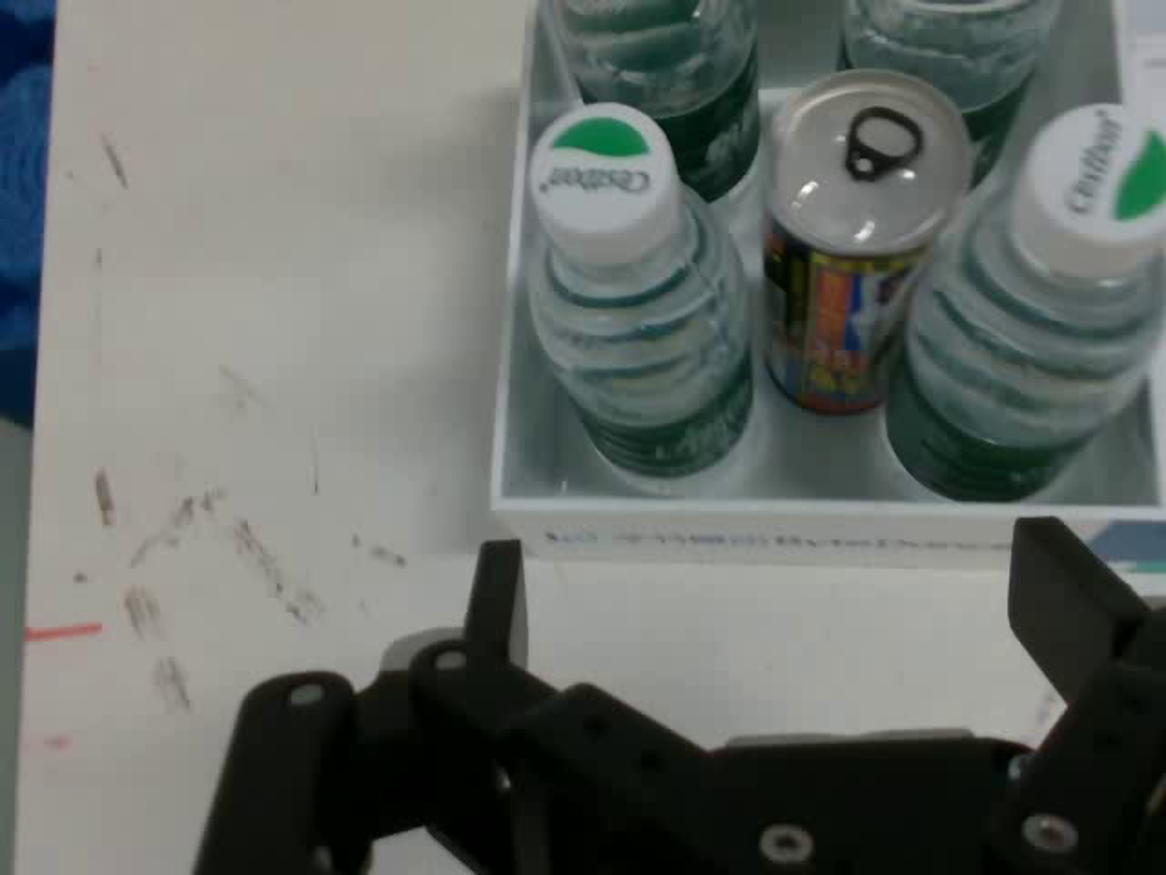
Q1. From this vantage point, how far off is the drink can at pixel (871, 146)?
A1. Roughly 29.3 centimetres

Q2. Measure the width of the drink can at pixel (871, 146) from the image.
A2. Roughly 4.3 centimetres

